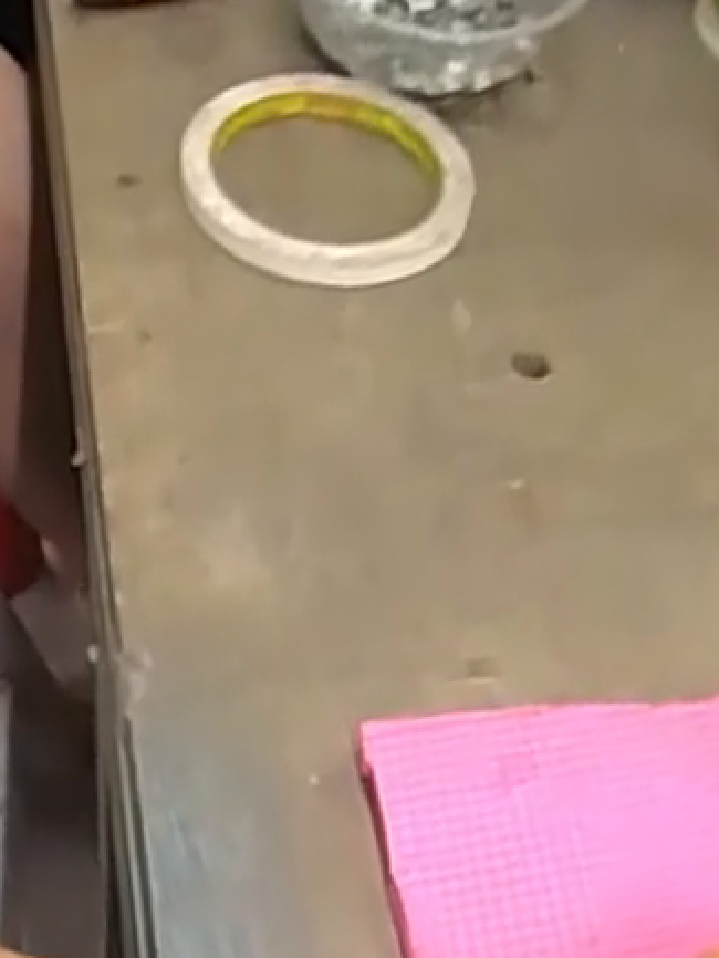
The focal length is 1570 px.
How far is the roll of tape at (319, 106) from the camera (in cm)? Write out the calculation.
Endpoints: (180, 180), (476, 180)
Actual span ≈ 10.0 cm
Span in pixels = 476 - 180 = 296 px
Distance from the camera = focal length * actual span / span in pixels = 1570 * 10.0 / 296 = 53.0 cm
